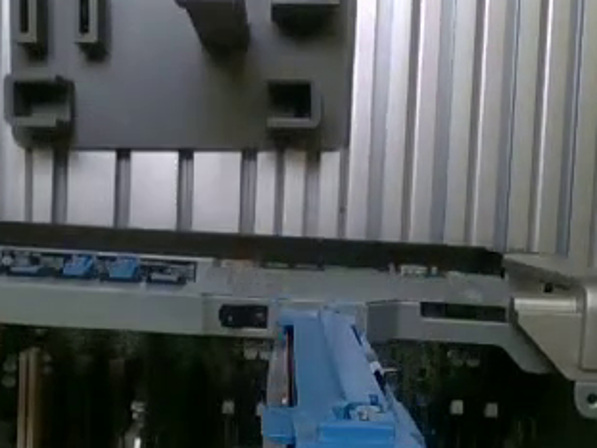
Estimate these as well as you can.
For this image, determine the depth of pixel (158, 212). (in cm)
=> Measured from the camera, pixel (158, 212) is 46.8 centimetres away.
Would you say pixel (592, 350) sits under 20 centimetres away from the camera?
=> no
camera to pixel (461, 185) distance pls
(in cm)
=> Pixel (461, 185) has a depth from the camera of 47.6 centimetres.
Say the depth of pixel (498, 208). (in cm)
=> Measured from the camera, pixel (498, 208) is 47.7 centimetres away.
